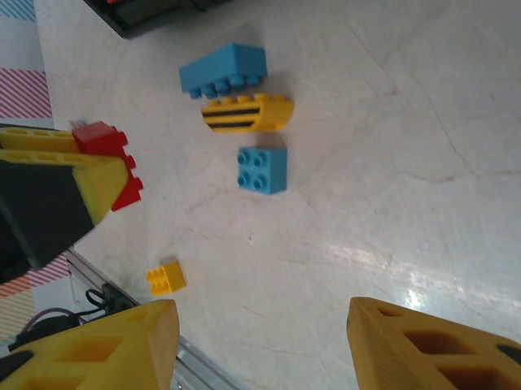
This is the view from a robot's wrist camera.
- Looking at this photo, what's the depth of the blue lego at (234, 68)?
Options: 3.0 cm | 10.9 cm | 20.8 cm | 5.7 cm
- 20.8 cm
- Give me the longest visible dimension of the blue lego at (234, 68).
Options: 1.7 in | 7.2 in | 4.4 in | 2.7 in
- 2.7 in
